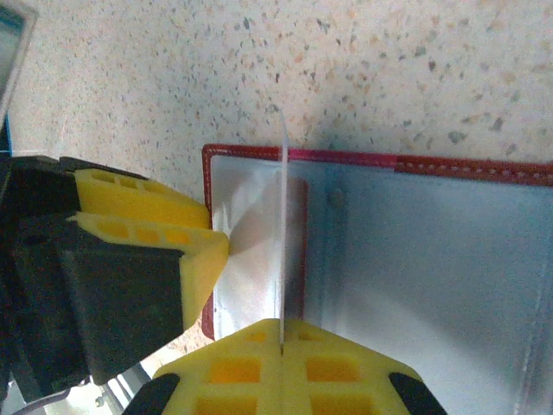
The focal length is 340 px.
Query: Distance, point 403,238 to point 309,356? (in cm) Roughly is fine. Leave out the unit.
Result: 5
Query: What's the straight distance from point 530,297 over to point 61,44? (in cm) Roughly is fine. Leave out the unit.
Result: 38
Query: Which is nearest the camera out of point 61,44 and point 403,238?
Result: point 403,238
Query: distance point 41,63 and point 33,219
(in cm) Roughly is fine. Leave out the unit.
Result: 33
